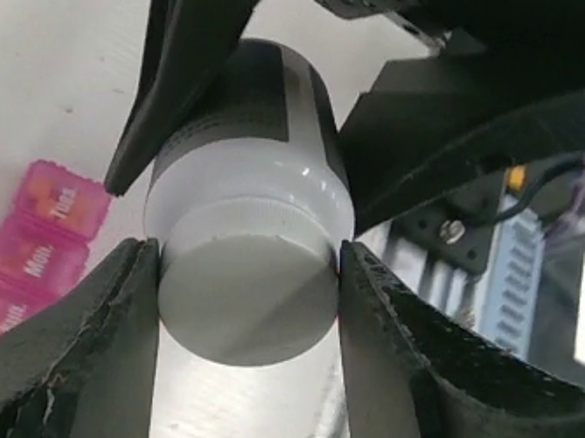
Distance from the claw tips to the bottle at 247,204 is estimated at 0.5 in.
